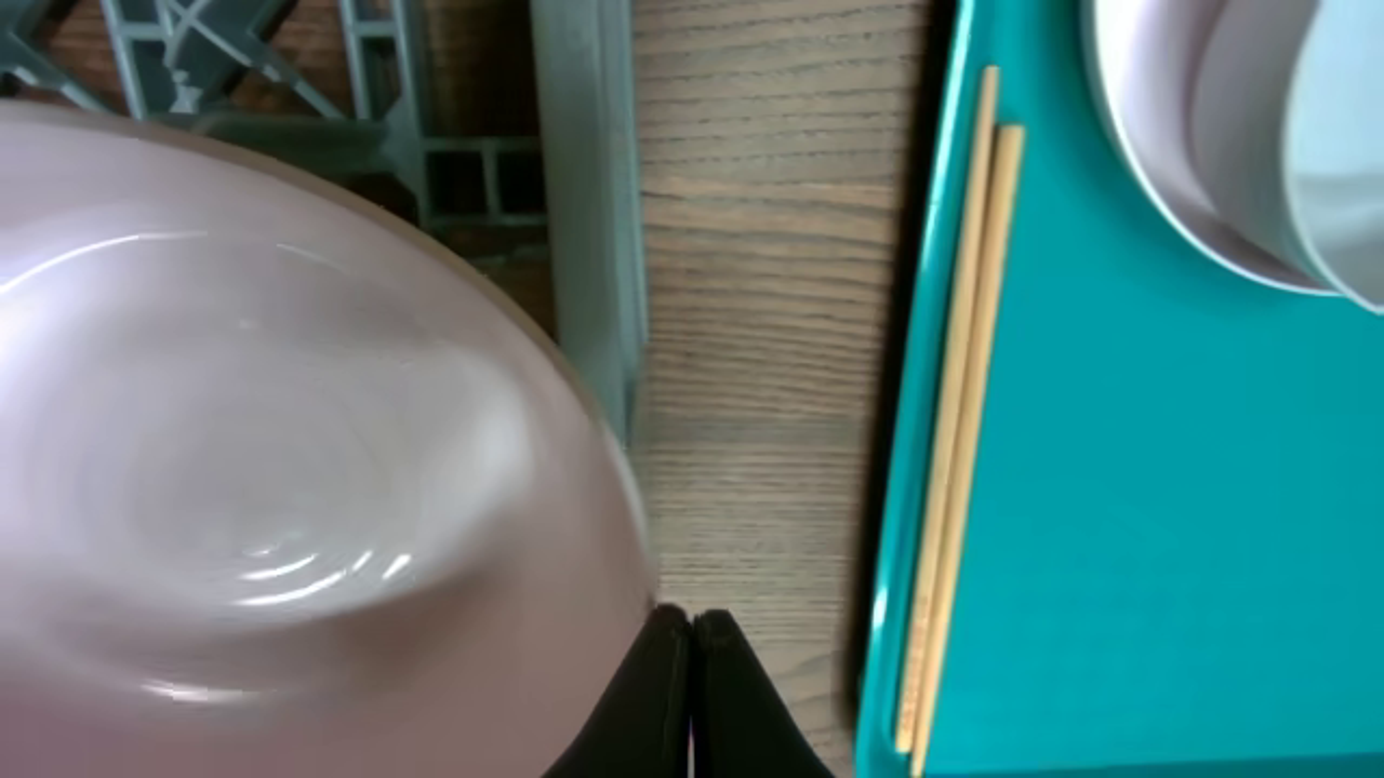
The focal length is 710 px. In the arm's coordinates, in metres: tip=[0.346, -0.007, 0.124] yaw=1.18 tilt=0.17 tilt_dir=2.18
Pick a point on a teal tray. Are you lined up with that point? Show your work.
Teal tray: at (1164, 649)
Spot straight below the gripper: (653, 372)
Offset right in the image ≈ 0.199 m
Offset up in the image ≈ -0.117 m
Image right, in the arm's axes = (cos(yaw), sin(yaw)) = (cos(1.18), sin(1.18)) = (0.381, 0.925)
Image up, in the arm's axes = (-sin(yaw), cos(yaw)) = (-0.925, 0.381)
Move = offset right × image right + offset up × image up = 0.199 × (0.381, 0.925) + (-0.117) × (-0.925, 0.381) = (0.184, 0.139) m
Target = tip + move = (0.346, -0.007) + (0.184, 0.139) = (0.530, 0.132) m
Distance to move = √(0.184² + 0.139²) = 0.231 m
Lined up (within 0.02 m)? 0.231 ≥ 0.02, so no
